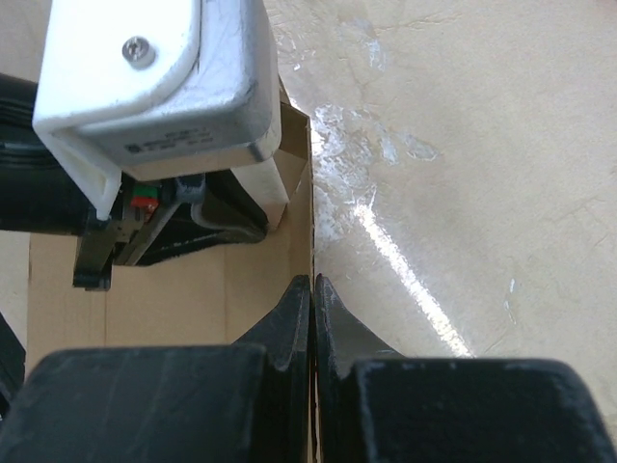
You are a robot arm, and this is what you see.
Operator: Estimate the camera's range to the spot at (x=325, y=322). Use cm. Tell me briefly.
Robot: 9.4 centimeters.
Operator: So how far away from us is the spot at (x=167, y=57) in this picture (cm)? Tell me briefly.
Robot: Around 7.1 centimeters.
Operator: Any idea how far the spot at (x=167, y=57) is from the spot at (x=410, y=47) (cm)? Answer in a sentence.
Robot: My estimate is 24.7 centimeters.
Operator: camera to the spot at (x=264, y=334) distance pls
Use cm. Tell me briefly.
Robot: Around 8.7 centimeters.
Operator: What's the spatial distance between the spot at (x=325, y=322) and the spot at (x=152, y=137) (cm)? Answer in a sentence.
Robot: It comes to 5.9 centimeters.
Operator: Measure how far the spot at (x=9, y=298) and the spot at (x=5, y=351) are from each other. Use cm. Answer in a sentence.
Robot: That's roughly 4.0 centimeters.
